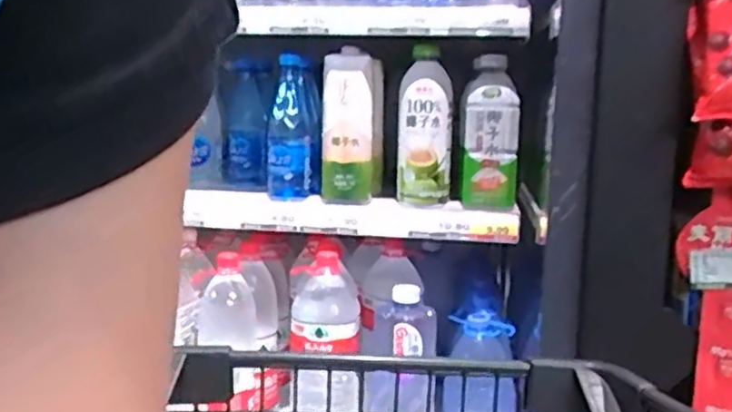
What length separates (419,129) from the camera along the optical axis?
1.08m

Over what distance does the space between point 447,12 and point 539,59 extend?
19.2 centimetres

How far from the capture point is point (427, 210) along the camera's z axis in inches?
43.08

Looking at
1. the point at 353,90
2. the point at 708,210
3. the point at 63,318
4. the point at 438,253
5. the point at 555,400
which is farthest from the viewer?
the point at 438,253

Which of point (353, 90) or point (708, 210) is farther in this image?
point (353, 90)

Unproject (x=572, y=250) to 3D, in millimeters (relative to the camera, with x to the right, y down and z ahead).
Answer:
(252, 55, 843)

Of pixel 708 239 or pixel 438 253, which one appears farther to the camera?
pixel 438 253

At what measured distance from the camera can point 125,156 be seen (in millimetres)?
187

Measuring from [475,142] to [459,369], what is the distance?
0.62 metres

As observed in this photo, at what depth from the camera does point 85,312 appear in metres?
0.18

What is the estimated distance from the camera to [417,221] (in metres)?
1.08

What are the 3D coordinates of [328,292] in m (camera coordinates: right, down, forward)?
(-0.057, 0.130, 1.040)

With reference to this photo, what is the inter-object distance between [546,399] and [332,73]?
705 millimetres

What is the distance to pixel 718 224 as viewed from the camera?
738mm

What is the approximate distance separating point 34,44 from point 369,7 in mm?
921

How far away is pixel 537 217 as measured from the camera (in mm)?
1113

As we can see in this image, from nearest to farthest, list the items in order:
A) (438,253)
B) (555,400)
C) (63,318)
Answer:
(63,318) → (555,400) → (438,253)

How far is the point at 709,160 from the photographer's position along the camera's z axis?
67.1cm

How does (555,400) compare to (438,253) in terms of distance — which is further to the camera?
(438,253)

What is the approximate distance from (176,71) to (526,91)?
1.05 m

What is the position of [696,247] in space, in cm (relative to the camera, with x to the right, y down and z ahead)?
(35.0, 4.4, 73.2)

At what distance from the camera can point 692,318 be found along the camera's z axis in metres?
0.75

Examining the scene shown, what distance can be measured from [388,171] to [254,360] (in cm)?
70.7
